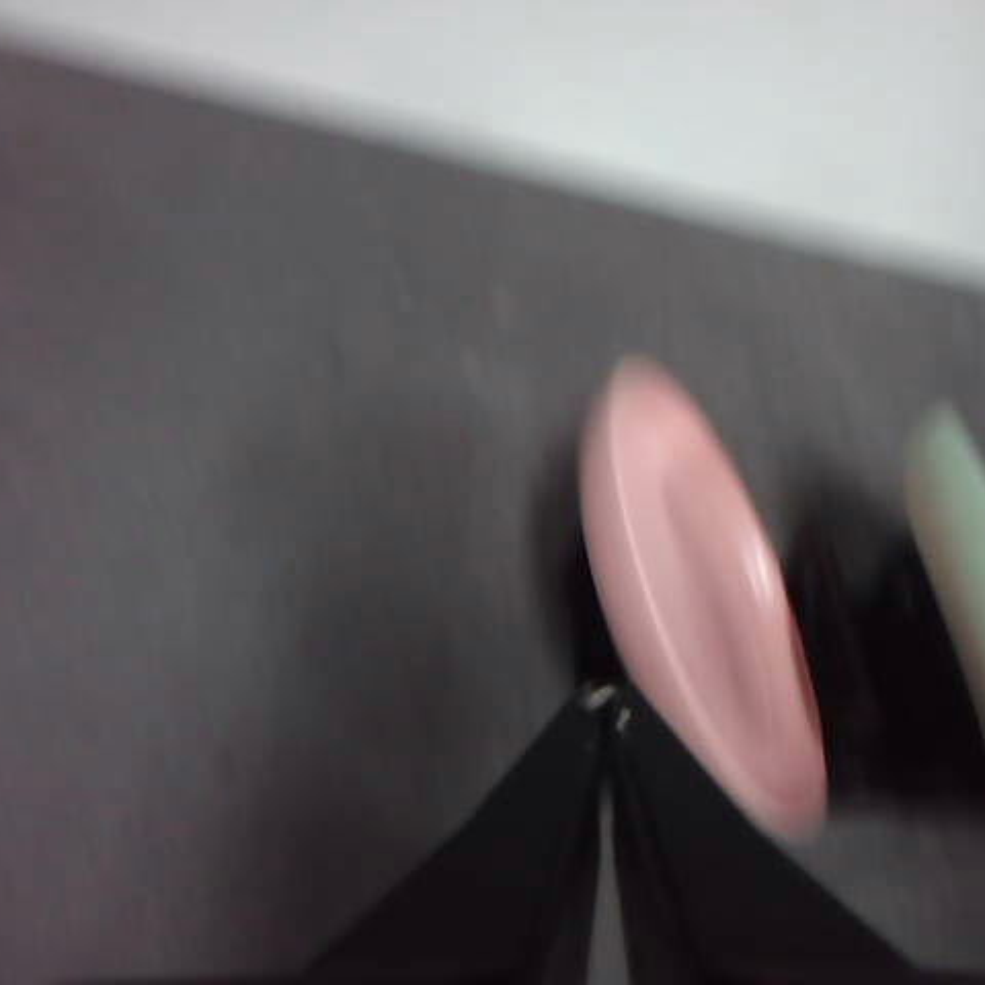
- Work out how far left or right the pink plate near column 694, row 585 is from the claw.
- 4 cm right
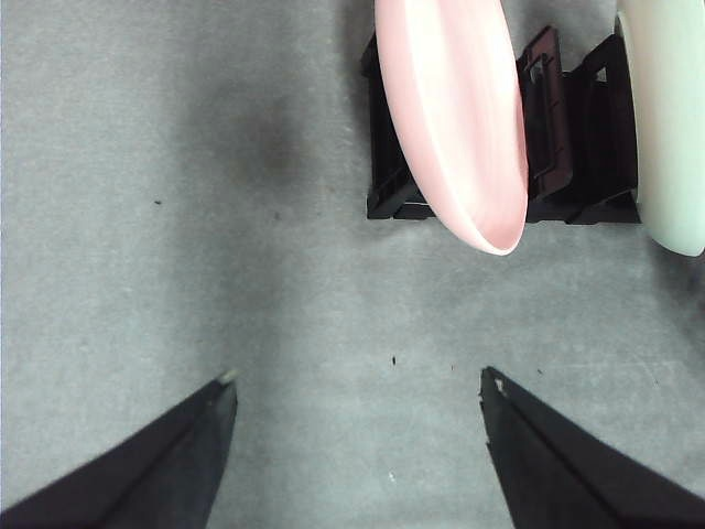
- Work out how far left or right the green plate near column 666, row 110 is from the claw.
- 16 cm right
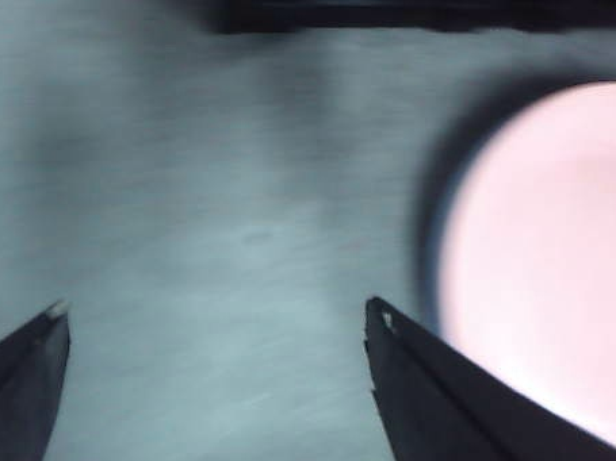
- Work out how far left or right the pink plate near column 547, row 254 is from the claw.
- 16 cm right
